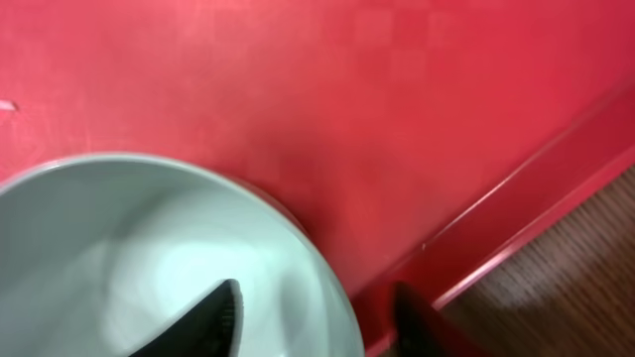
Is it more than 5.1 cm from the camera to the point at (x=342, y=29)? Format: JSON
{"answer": true}
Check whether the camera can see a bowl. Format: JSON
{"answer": true}
